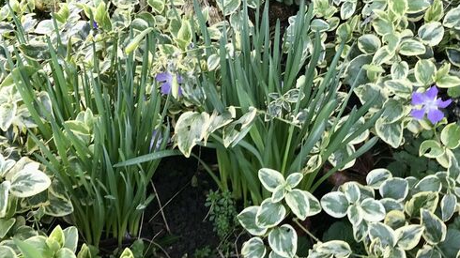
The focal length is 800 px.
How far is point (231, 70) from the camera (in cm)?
103.5
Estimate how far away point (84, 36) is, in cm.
119.3
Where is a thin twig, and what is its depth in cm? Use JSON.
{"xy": [161, 207], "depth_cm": 110.2}
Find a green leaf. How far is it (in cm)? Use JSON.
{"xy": [191, 130], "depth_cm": 98.8}
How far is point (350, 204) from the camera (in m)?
0.977
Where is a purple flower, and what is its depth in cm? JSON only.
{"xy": [428, 105], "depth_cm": 103.9}
